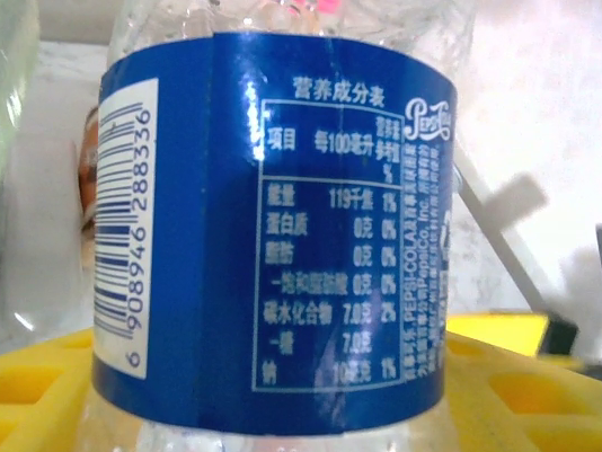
**How broad is the blue label?
Options: 2.7 centimetres | 5.3 centimetres | 10.6 centimetres | 1.4 centimetres**
5.3 centimetres

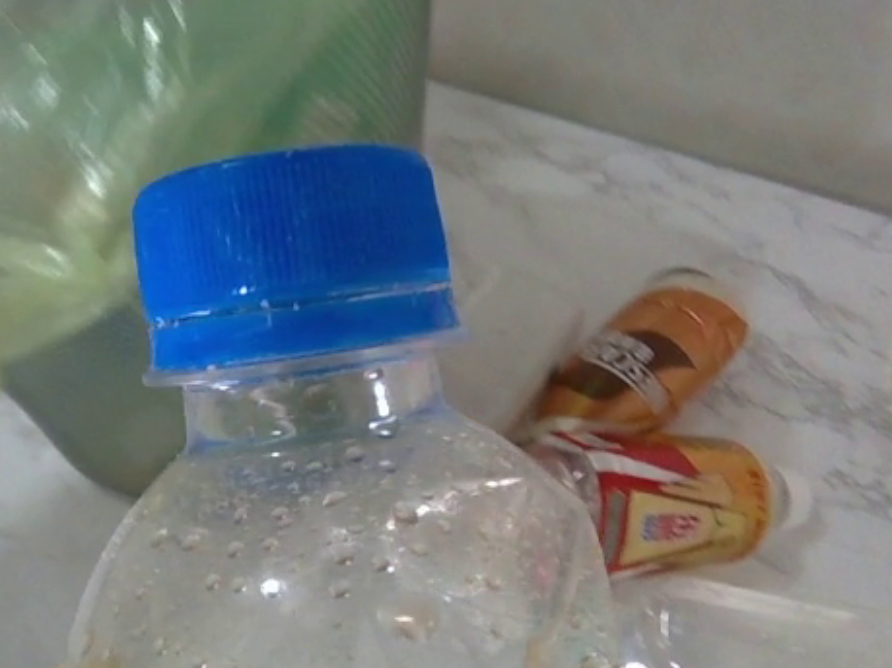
**How broad is the blue cap? [cm]**
1.8 centimetres

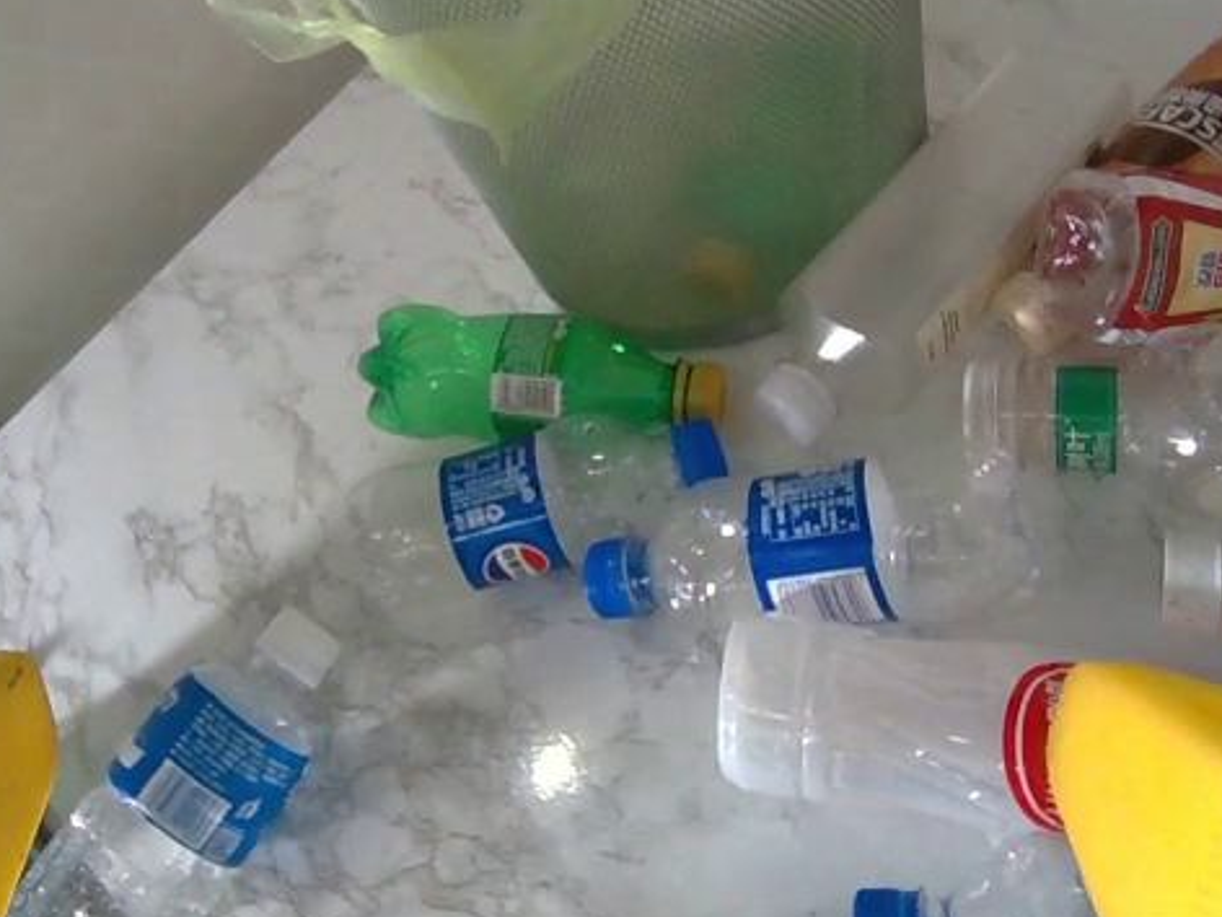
**How broad is the Pepsi bottle at (521, 519)?
Options: 5.3 centimetres | 2.8 centimetres**
5.3 centimetres

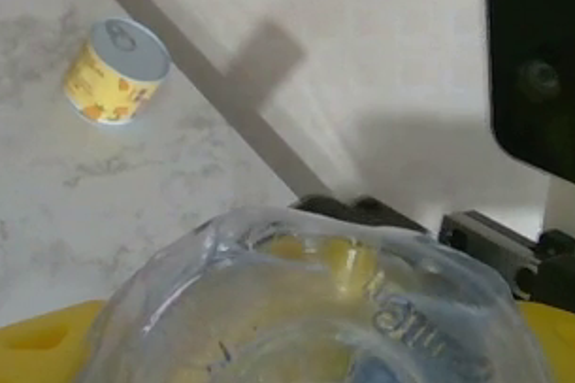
**How broad is the small yellow can?
Options: 15.1 centimetres | 10.1 centimetres | 4.5 centimetres | 6.8 centimetres**
6.8 centimetres

